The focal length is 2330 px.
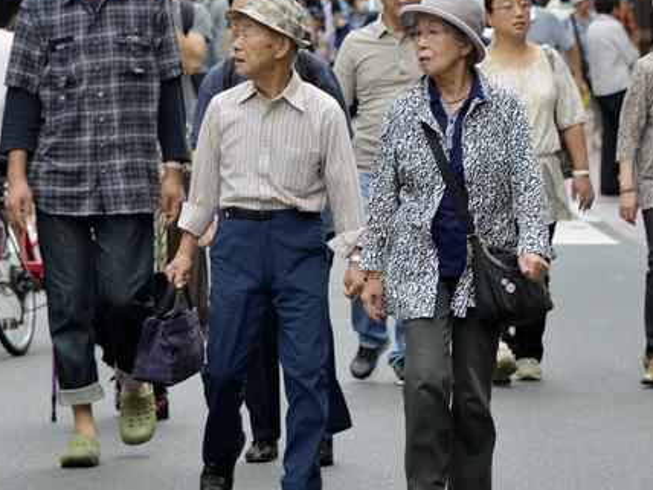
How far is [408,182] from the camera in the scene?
23.2 ft

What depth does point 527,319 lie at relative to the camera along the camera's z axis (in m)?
6.98

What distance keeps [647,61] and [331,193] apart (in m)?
3.08

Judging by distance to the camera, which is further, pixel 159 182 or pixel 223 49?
pixel 223 49

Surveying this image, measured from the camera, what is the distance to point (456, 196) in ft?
22.9

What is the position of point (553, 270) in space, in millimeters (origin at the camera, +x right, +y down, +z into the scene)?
(1477, 169, 15210)

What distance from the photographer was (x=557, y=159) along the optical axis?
1065 cm

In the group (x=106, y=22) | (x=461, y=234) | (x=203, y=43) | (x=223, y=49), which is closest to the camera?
(x=461, y=234)

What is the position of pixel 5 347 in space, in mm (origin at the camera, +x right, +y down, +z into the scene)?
(-1621, 516, 11793)

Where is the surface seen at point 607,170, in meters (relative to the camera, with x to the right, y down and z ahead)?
(2.57, -0.68, 21.27)

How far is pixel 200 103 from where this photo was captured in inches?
356

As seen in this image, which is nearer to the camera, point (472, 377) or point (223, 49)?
point (472, 377)

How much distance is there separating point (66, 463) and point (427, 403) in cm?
209

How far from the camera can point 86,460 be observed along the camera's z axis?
339 inches

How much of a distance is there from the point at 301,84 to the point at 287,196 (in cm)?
39

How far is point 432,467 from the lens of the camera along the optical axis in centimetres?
704

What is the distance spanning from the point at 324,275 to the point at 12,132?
1360 mm

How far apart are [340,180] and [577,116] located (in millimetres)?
2928

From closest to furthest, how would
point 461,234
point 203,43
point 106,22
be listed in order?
point 461,234 → point 106,22 → point 203,43

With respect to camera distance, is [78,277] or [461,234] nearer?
[461,234]

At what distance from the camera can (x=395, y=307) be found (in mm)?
7026

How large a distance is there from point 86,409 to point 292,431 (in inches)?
53.3

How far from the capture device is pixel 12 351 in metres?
11.8
